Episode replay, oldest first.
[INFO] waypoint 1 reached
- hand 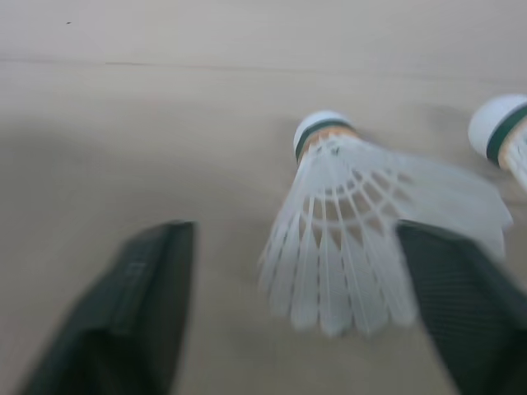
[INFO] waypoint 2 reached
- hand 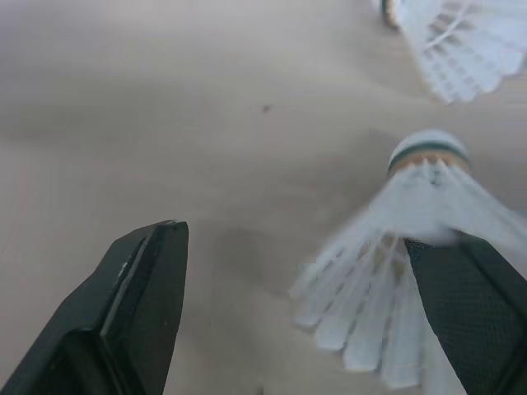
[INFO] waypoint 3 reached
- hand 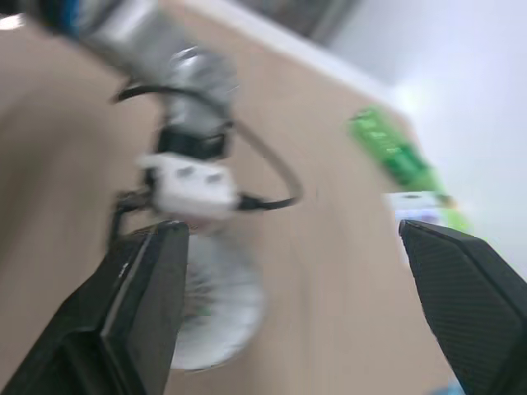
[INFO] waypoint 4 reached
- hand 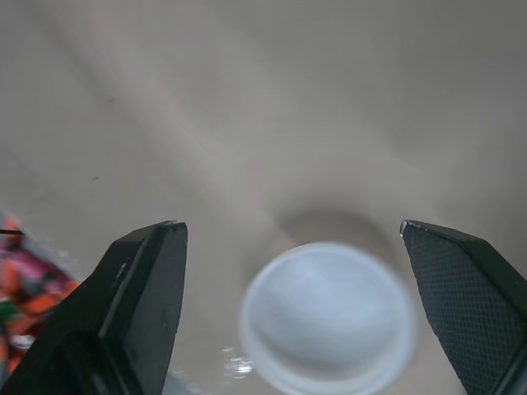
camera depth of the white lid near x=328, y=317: 13.2 centimetres
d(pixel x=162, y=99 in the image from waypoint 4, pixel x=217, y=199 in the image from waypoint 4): 5.2 centimetres
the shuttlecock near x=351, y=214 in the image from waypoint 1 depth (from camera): 13.3 centimetres
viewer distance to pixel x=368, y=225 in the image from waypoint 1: 12.6 centimetres
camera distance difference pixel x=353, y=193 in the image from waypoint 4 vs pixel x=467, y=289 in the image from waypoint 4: 6.4 centimetres
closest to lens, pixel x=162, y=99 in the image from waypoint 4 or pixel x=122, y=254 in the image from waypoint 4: pixel x=122, y=254 in the image from waypoint 4
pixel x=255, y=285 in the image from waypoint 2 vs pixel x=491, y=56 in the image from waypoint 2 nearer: pixel x=255, y=285 in the image from waypoint 2
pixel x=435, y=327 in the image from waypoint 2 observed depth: 8.3 centimetres
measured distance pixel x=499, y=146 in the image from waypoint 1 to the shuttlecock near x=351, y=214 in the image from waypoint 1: 7.7 centimetres
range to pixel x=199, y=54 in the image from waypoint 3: 25.4 centimetres
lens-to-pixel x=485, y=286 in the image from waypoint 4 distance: 6.4 centimetres
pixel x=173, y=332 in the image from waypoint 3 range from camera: 8.2 centimetres
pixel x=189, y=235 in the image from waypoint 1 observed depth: 8.9 centimetres
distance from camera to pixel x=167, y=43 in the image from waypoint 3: 24.4 centimetres
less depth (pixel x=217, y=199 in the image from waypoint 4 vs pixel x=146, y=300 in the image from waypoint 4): pixel x=146, y=300 in the image from waypoint 4
